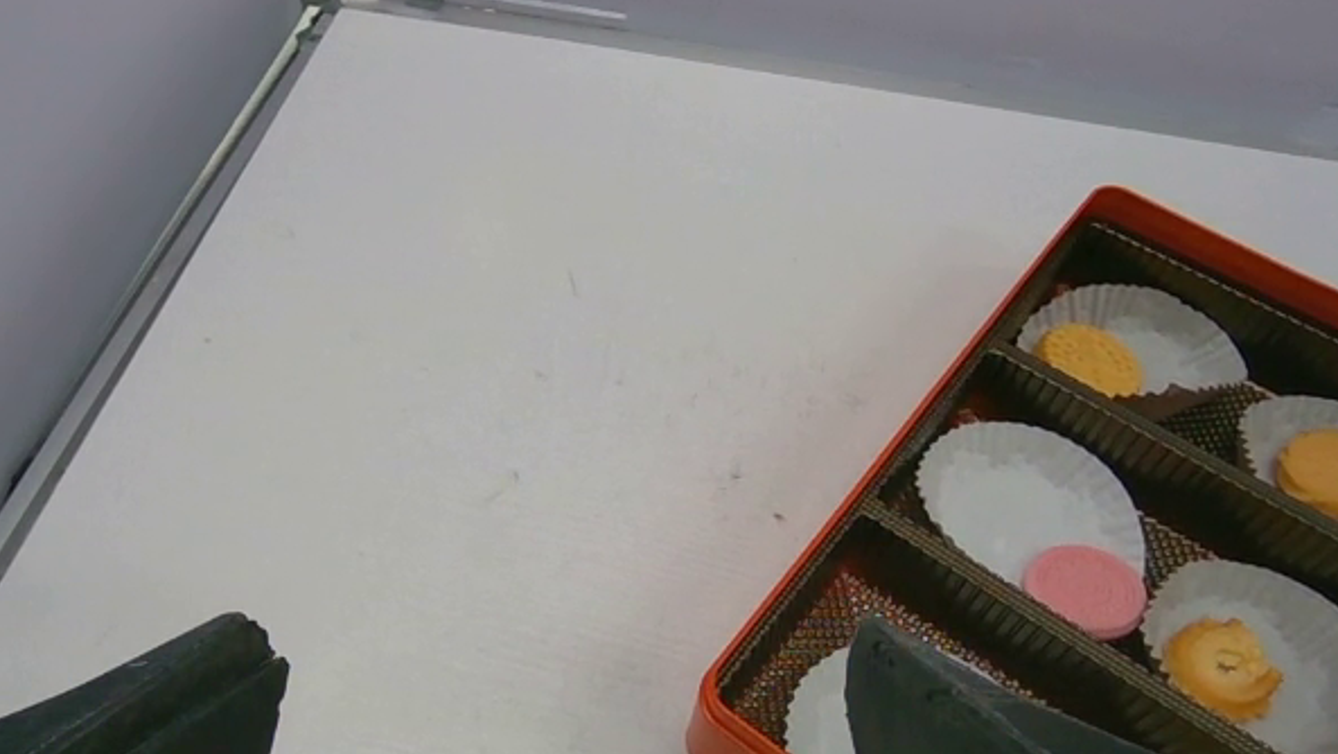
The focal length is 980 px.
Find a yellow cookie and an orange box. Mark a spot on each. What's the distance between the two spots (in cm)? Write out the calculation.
Yellow cookie: at (1079, 351), depth ≈ 44.4 cm
Orange box: at (1325, 346), depth ≈ 41.9 cm
Offset in the image plane ≈ 9.5 cm
Depth offset = 44.4 - 41.9 = 2.5 cm
Distance = √(offset in the image plane² + depth offset²) = √(9.5² + 2.5²) = 9.8 cm
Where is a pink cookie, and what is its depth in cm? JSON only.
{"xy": [1079, 579], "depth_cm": 38.6}
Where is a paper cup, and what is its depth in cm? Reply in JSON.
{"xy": [1325, 703], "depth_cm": 36.4}
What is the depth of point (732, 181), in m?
0.53
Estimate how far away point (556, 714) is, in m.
0.37
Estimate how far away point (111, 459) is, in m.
0.43
